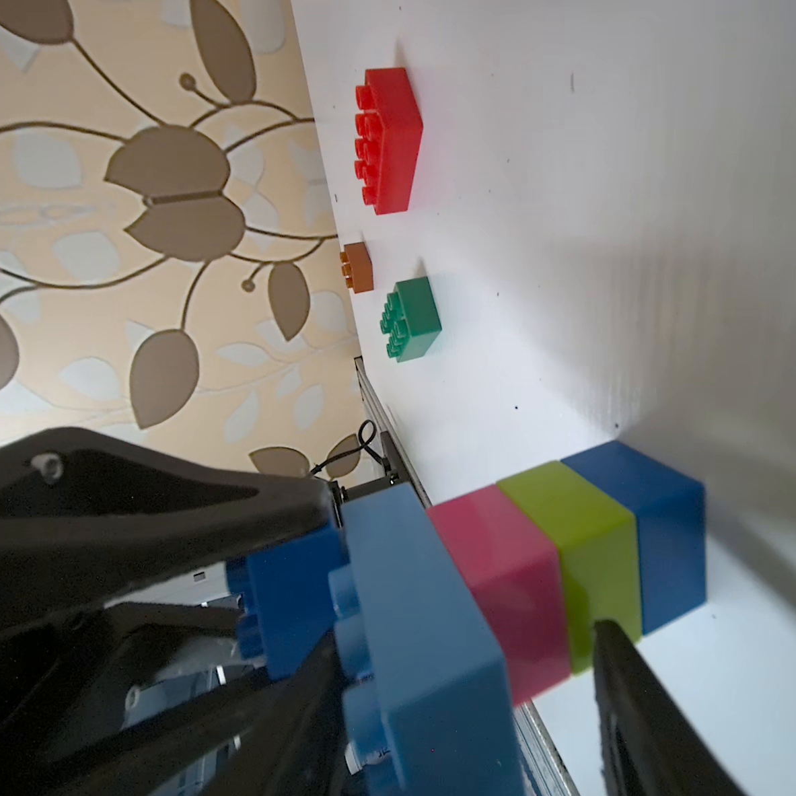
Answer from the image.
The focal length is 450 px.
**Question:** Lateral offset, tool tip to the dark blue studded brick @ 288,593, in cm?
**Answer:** Close to 4.6 cm to the left.

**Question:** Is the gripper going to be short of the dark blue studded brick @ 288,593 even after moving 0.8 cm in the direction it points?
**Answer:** yes

